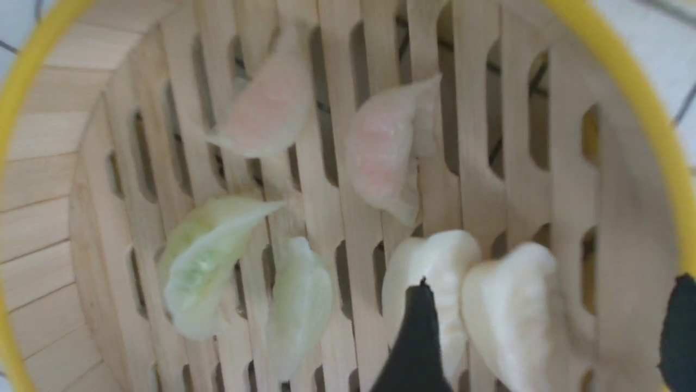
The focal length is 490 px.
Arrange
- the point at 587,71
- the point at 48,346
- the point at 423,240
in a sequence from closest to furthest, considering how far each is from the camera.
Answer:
the point at 587,71, the point at 423,240, the point at 48,346

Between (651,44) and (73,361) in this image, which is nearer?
(651,44)

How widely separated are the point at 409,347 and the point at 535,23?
0.337ft

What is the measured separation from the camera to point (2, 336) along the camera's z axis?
16.9cm

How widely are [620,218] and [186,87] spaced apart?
0.146 metres

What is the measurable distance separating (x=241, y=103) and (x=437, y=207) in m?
0.070

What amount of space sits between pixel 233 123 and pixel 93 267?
0.320ft

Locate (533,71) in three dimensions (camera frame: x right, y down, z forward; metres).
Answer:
(0.053, -0.040, 0.149)

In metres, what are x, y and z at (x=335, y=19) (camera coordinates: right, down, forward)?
(-0.007, -0.057, 0.151)

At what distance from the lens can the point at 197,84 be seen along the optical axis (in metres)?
0.168

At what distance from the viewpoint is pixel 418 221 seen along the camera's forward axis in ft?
0.542

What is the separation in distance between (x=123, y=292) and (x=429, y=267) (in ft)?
0.414

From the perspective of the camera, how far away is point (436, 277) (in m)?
0.154

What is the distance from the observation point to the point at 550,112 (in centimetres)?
14.9

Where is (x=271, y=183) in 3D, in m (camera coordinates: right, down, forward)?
(-0.030, -0.008, 0.170)

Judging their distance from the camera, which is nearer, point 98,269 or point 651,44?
point 651,44

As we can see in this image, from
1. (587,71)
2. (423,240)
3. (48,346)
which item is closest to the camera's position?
(587,71)

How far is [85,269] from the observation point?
0.654ft

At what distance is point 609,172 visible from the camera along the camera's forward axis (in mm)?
148

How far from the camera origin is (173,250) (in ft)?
0.542

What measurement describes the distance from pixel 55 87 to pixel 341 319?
12.3cm

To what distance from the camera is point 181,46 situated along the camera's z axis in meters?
0.166

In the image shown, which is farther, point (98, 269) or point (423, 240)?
point (98, 269)
